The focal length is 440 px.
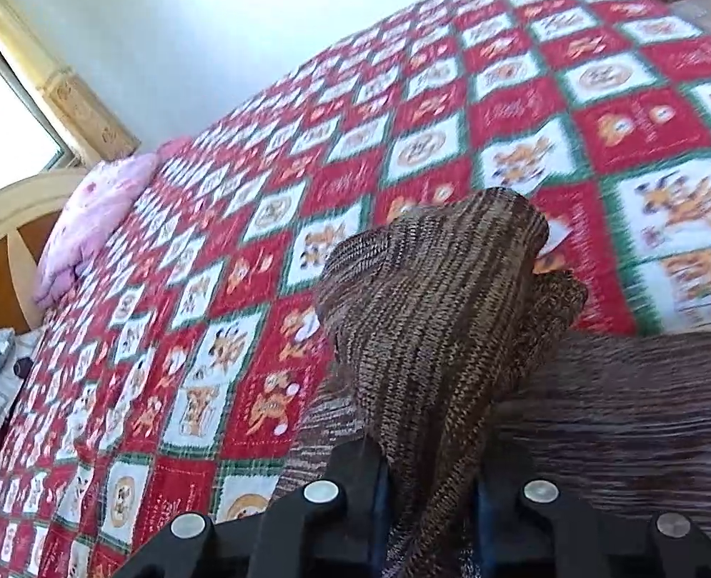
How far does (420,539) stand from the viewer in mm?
83

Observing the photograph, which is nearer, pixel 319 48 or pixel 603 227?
pixel 603 227

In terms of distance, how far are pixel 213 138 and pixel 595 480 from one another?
1.320 m

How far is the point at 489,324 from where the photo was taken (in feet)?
0.323

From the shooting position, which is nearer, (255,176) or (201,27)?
(255,176)

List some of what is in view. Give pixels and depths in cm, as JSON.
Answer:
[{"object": "bed", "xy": [671, 144], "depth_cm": 22.8}]

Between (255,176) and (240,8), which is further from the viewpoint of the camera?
(240,8)

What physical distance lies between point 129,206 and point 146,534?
130.5cm

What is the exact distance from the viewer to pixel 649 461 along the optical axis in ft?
0.411

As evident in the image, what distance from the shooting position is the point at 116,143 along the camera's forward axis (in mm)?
1858

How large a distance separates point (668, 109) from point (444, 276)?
285 mm

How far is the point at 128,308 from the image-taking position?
68.4 centimetres

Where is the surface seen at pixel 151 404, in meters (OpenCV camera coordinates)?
(-0.217, 0.118, 0.416)

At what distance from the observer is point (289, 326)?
358 millimetres

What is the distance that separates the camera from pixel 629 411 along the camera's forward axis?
0.464 feet

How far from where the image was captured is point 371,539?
0.067 metres

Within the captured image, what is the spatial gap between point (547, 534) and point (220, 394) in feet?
1.079

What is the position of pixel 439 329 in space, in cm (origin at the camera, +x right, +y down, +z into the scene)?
(1.8, 0.9, 9.6)
